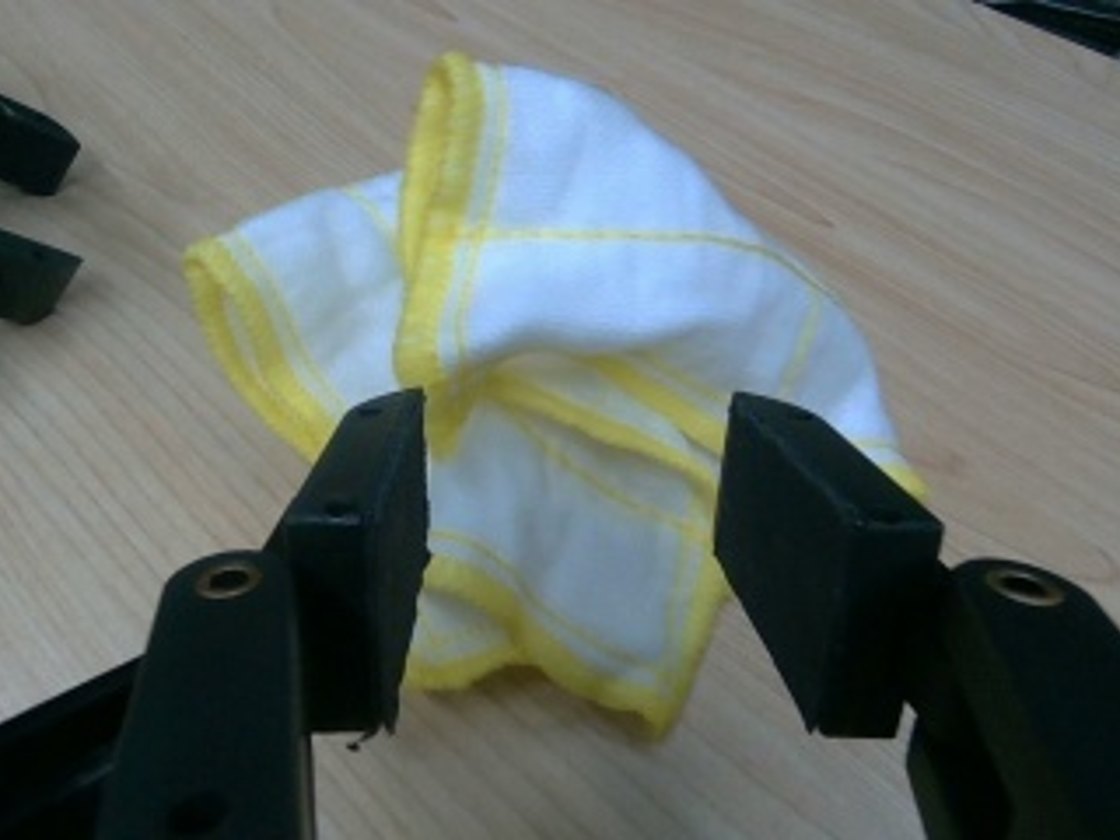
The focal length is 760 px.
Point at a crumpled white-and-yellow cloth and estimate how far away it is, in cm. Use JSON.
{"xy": [582, 383], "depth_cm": 15.6}
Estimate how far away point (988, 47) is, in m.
0.33
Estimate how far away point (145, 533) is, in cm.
17.9
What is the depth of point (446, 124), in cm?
14.7
